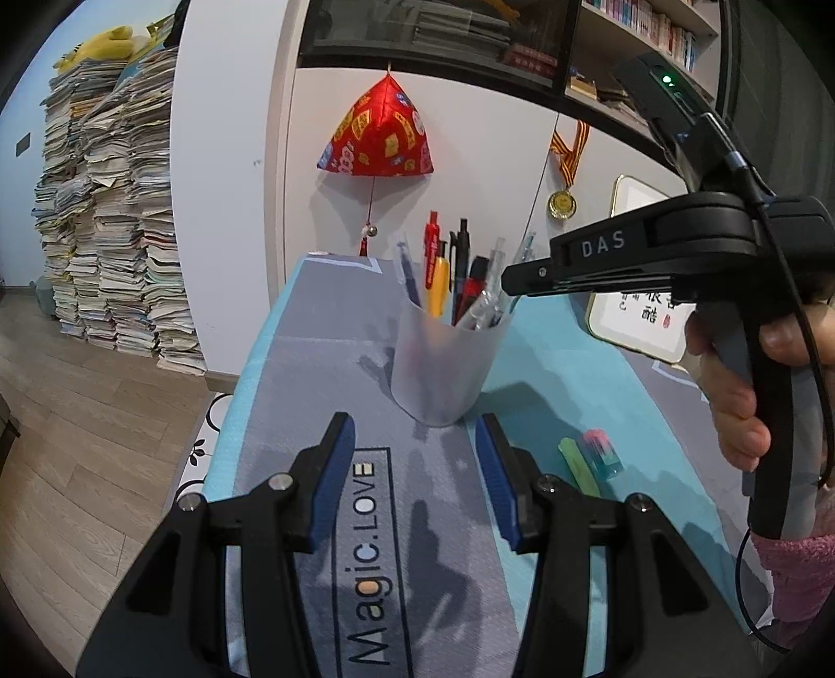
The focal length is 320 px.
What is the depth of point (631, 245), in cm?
8.4
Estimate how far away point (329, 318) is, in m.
0.32
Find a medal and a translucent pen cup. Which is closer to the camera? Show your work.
Medal: pixel (561, 203), depth ~ 60.0 cm
Translucent pen cup: pixel (442, 363), depth ~ 20.4 cm
Depths: 20.4 < 60.0
Closer: translucent pen cup
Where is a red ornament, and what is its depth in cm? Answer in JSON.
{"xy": [381, 137], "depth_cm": 38.8}
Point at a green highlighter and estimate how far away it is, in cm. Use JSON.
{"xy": [569, 448], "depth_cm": 23.2}
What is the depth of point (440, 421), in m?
0.24
